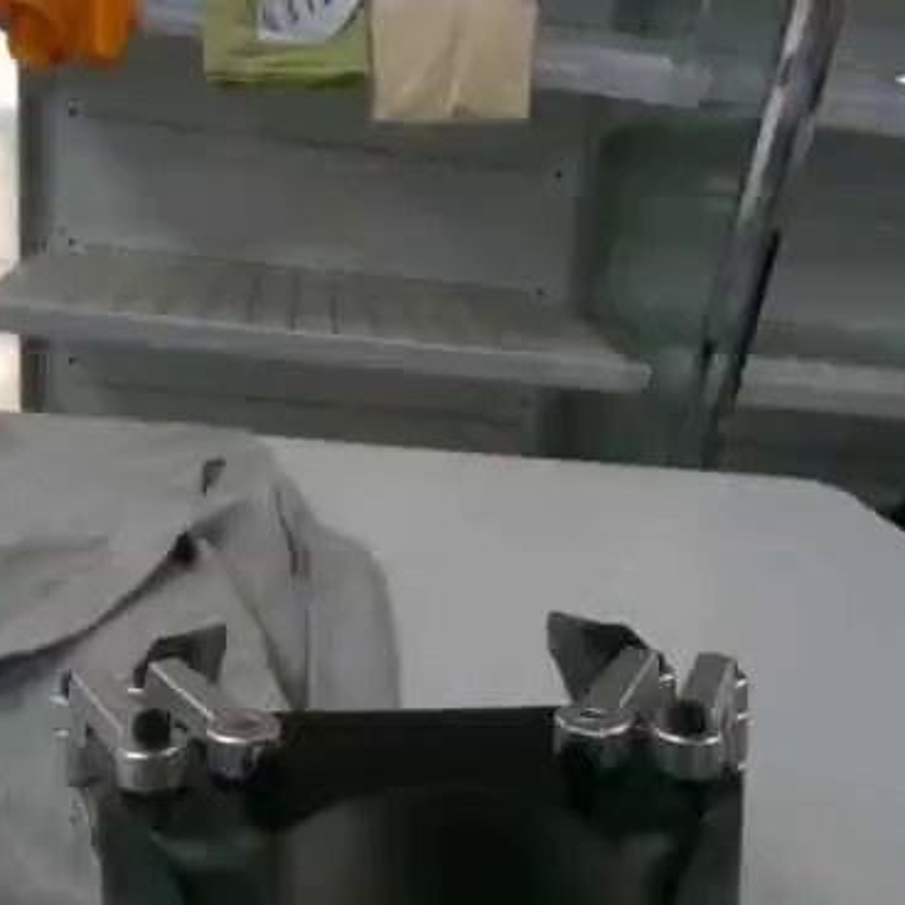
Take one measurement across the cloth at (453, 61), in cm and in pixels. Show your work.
True span ≈ 18.5 cm
Edges: (375, 61), (532, 61)
Span in the image = 532 - 375 = 157 px
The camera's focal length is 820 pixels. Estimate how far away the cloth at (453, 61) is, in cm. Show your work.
Depth = focal length · true span / span in the image = 820 · 18.5 / 157 = 96.6 cm
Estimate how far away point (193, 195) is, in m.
1.326
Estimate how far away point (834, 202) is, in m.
1.392
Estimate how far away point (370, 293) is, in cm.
127.2
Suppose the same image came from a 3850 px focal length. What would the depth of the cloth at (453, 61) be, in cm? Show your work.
Depth = focal length · true span / span in the image = 3850 · 18.5 / 157 = 453.7 cm
